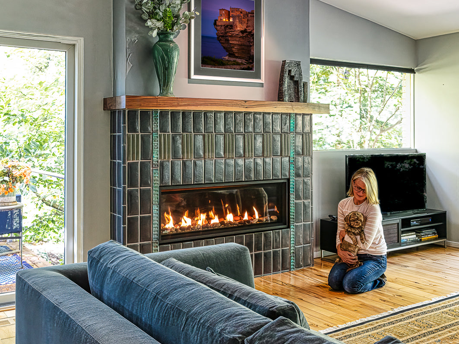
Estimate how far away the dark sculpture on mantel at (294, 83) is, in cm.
463.3
